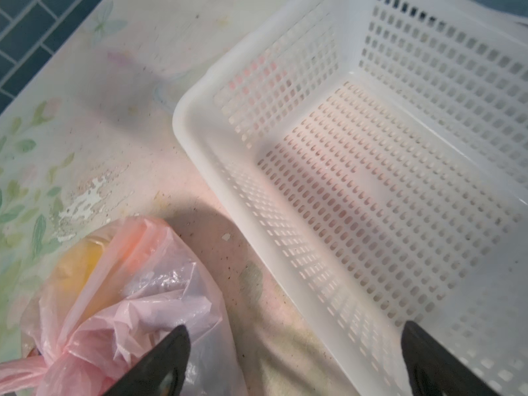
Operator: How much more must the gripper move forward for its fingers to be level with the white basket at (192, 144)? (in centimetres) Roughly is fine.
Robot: 13 cm
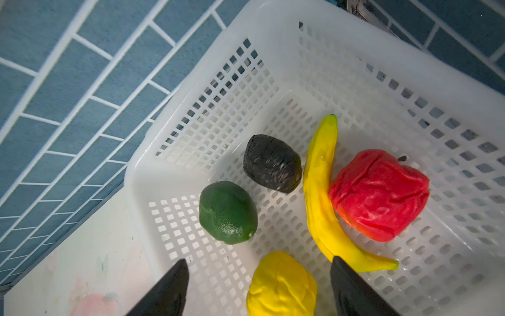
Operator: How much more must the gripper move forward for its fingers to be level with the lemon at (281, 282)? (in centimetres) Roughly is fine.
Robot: 4 cm
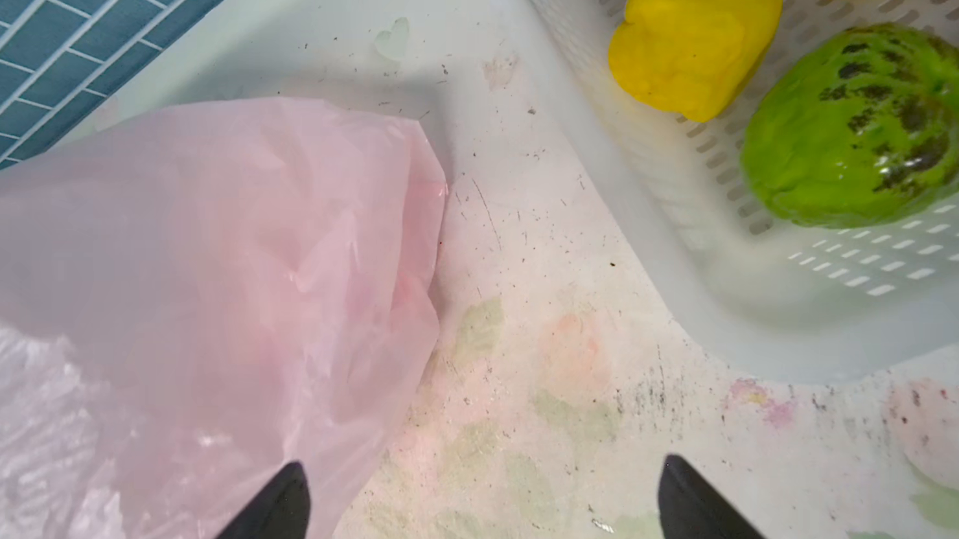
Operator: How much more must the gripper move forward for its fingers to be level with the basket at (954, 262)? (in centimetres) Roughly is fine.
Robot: 5 cm
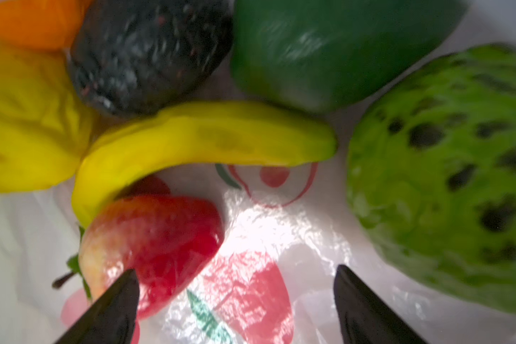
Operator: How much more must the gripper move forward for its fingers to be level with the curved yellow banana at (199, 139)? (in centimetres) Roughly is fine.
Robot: 3 cm
